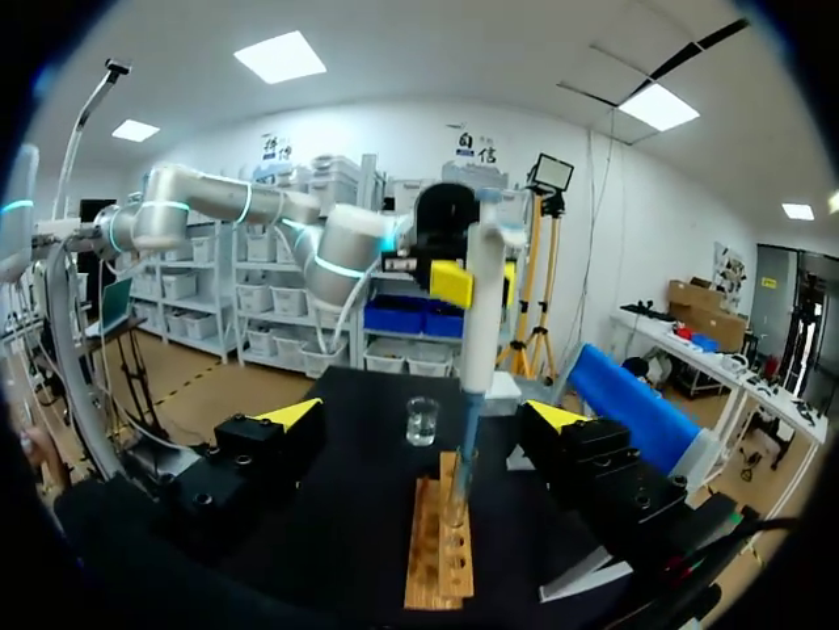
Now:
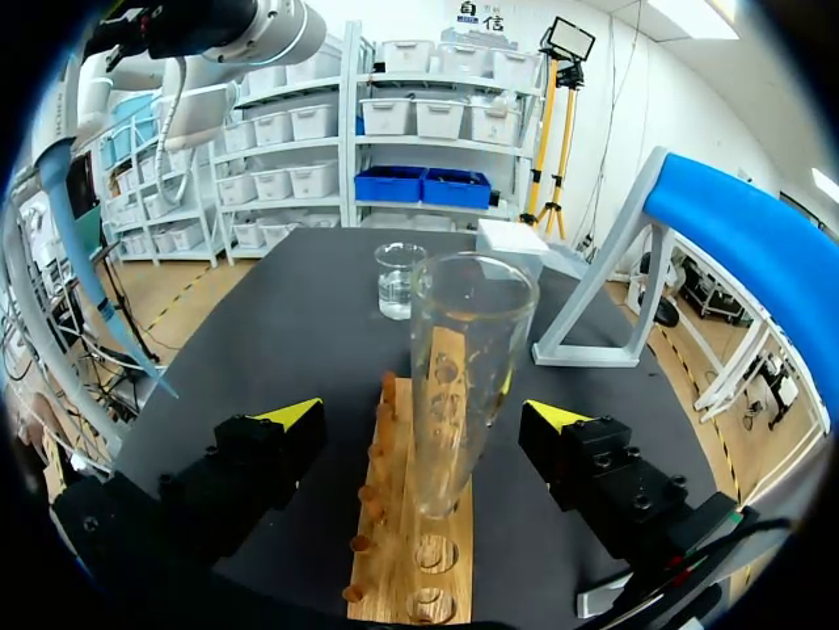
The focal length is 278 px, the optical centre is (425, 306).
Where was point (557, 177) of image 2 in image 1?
[544, 304]
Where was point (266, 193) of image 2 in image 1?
[282, 308]
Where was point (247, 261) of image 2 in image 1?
[257, 367]
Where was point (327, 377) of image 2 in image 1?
[378, 479]
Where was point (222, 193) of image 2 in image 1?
[240, 298]
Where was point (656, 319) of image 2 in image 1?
hidden
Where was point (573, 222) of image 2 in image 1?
[560, 341]
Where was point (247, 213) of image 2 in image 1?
[261, 321]
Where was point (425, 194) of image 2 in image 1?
[426, 326]
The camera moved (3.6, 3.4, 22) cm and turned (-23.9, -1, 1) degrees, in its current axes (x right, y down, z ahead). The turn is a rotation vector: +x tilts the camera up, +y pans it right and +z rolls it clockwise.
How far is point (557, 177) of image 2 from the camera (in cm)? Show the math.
In image 1: (544, 304)
Lens distortion: too large to triangulate
Estimated depth: about 155.5 cm
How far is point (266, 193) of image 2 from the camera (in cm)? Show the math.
In image 1: (282, 308)
Lens distortion: too large to triangulate
Estimated depth: about 166.9 cm
